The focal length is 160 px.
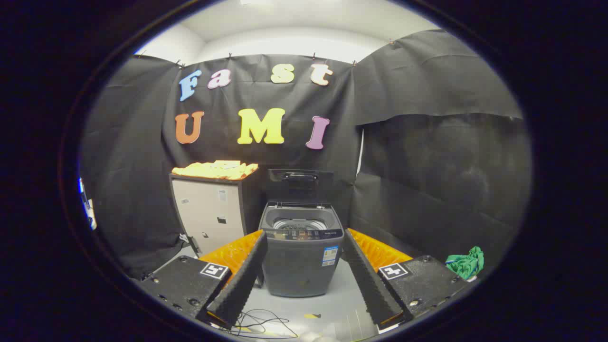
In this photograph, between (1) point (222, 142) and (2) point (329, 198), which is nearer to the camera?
(1) point (222, 142)

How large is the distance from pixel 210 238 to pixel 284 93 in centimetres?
124.8

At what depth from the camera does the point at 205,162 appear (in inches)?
42.84

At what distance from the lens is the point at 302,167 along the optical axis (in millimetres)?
1278

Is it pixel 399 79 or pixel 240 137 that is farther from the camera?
pixel 240 137

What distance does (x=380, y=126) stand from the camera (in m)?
0.952

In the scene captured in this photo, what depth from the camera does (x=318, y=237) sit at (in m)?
0.651

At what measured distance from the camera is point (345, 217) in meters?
1.291

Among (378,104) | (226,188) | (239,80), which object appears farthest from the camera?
(239,80)

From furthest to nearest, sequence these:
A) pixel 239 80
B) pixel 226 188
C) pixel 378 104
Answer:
1. pixel 239 80
2. pixel 378 104
3. pixel 226 188

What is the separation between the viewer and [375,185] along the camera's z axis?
104.6 centimetres

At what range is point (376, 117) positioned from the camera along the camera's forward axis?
0.896 metres

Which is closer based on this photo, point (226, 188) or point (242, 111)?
point (226, 188)

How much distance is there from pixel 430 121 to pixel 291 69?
1.136 metres

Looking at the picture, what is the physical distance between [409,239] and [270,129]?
128.5 cm

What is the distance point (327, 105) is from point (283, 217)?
1.023 m

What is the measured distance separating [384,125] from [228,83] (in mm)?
1282

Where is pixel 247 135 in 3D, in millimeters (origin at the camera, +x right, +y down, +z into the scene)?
(-462, -367, 1082)

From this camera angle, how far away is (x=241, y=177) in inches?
22.32

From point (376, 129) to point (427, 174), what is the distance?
54.2cm

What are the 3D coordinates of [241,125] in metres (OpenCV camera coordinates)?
(-0.515, -0.460, 1.059)

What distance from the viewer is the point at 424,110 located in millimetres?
534

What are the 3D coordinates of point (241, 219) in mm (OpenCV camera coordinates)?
(-288, 209, 603)
